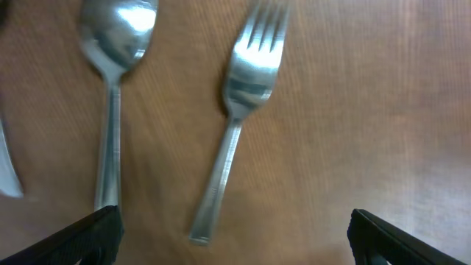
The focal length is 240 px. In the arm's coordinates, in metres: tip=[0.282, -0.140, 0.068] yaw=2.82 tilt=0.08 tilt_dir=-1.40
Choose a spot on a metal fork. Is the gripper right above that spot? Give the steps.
Metal fork: pixel (255, 59)
Where the gripper would land: (237, 142)
Gap right in the image: about 0.010 m
Gap up in the image: about 0.055 m
Image right, in the arm's axes = (cos(yaw), sin(yaw)) = (cos(2.82), sin(2.82)) = (-0.949, 0.316)
Image up, in the arm's axes = (-sin(yaw), cos(yaw)) = (-0.316, -0.949)
Move = gap right * image right + gap up * image up = 0.010 * (-0.949, 0.316) + 0.055 * (-0.316, -0.949) = (-0.027, -0.049) m
Target = tip + move = (0.282, -0.140) + (-0.027, -0.049) = (0.255, -0.189) m
Length of the move = sqrt((-0.027)^2 + (-0.049)^2) = 0.056 m
Lined up (within 0.02 m)? 0.056 >= 0.02, so no
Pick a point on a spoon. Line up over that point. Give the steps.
Spoon: pixel (116, 20)
Where the gripper would land: (237, 142)
Gap right in the image: about -0.073 m
Gap up in the image: about 0.078 m
Image right, in the arm's axes = (cos(yaw), sin(yaw)) = (cos(2.82), sin(2.82)) = (-0.949, 0.316)
Image up, in the arm's axes = (-sin(yaw), cos(yaw)) = (-0.316, -0.949)
Move = gap right * image right + gap up * image up = -0.073 * (-0.949, 0.316) + 0.078 * (-0.316, -0.949) = (0.045, -0.097) m
Target = tip + move = (0.282, -0.140) + (0.045, -0.097) = (0.327, -0.237) m
Length of the move = sqrt(0.045^2 + (-0.097)^2) = 0.107 m
Lined up before moving (within 0.02 m)? 0.107 >= 0.02, so no
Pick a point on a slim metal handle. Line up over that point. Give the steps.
Slim metal handle: pixel (204, 221)
Where the gripper would land: (237, 142)
Gap right in the image: about -0.027 m
Gap up in the image: about -0.071 m
Image right, in the arm's axes = (cos(yaw), sin(yaw)) = (cos(2.82), sin(2.82)) = (-0.949, 0.316)
Image up, in the arm's axes = (-sin(yaw), cos(yaw)) = (-0.316, -0.949)
Move = gap right * image right + gap up * image up = -0.027 * (-0.949, 0.316) + (-0.071) * (-0.316, -0.949) = (0.048, 0.059) m
Target = tip + move = (0.282, -0.140) + (0.048, 0.059) = (0.330, -0.081) m
Length of the move = sqrt(0.048^2 + 0.059^2) = 0.076 m
Lined up before moving (within 0.02 m)? 0.076 >= 0.02, so no
